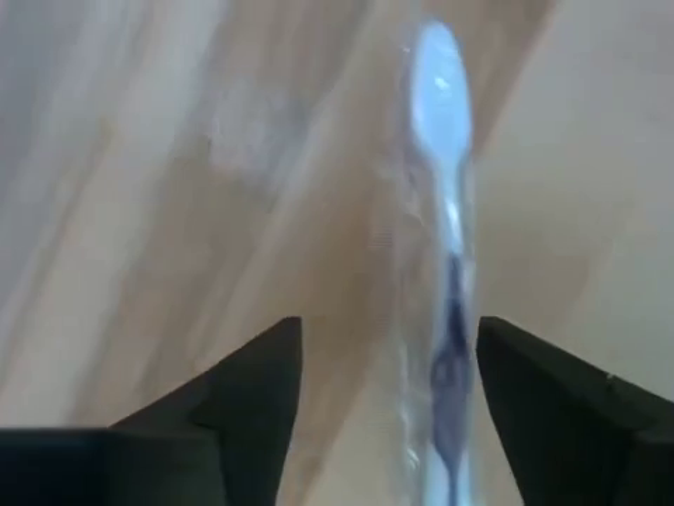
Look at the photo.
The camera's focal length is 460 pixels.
Operator: Please estimate the fingertips' distance from the toothbrush. Reply in plain English.
Robot: Distance from the claw tips to the toothbrush is estimated at 6.9 centimeters.
